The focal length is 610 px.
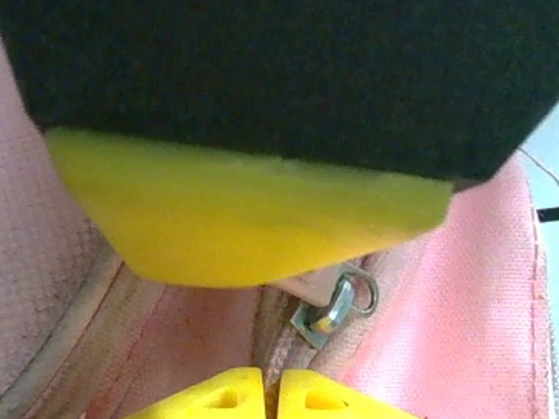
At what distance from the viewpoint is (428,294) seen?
126 mm

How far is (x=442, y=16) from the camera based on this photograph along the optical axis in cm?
3.7

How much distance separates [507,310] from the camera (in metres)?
0.128

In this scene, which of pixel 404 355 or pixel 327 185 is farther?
pixel 404 355

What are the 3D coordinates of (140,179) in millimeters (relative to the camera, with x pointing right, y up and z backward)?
(-10, 2, -45)

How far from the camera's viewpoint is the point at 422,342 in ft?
0.402

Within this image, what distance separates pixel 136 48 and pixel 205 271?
34mm

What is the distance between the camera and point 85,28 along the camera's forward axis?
3.7cm

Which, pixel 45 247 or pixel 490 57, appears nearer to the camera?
pixel 490 57

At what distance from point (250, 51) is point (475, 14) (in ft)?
0.046

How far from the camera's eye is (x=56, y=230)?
0.327ft

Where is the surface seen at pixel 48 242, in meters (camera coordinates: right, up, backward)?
(-0.038, -0.005, -0.098)

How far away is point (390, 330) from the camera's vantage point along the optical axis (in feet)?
0.396

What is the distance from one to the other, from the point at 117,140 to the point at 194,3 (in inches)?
0.51

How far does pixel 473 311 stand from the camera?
0.417 feet

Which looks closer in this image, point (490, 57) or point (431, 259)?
point (490, 57)

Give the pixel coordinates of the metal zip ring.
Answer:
(334, 307)

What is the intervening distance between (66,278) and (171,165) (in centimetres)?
5.9
